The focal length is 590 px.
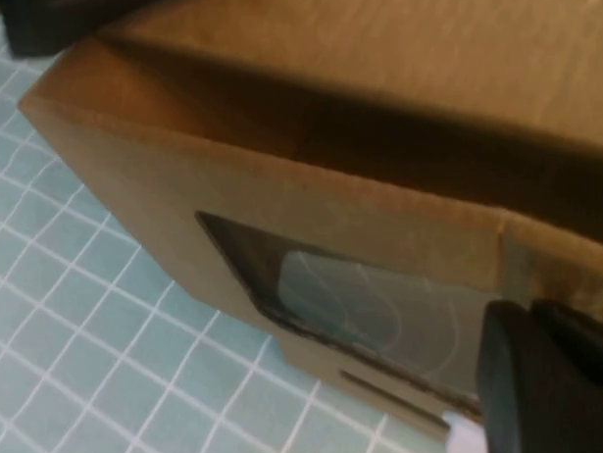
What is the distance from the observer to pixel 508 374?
0.307ft

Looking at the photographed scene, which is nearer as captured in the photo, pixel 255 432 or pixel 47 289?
pixel 255 432

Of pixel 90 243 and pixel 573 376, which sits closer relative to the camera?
pixel 573 376

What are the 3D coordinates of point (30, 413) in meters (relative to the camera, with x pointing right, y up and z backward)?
(-0.198, -0.137, -0.434)

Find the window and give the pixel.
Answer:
(381, 312)

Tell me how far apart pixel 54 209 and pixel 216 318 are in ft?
0.686

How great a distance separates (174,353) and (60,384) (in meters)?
0.089

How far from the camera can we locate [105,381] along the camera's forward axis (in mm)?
435

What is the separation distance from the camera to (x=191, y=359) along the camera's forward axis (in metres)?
0.430

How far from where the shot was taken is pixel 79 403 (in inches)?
16.92

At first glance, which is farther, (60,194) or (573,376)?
(60,194)

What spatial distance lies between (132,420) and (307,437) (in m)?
0.125

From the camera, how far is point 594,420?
7.1 cm

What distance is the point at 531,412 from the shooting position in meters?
0.074

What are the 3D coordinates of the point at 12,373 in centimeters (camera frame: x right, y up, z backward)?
(-22.2, -11.3, -45.7)

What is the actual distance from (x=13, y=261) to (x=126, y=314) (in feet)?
0.439

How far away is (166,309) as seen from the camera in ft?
1.505

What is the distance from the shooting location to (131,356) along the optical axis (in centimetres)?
44.2
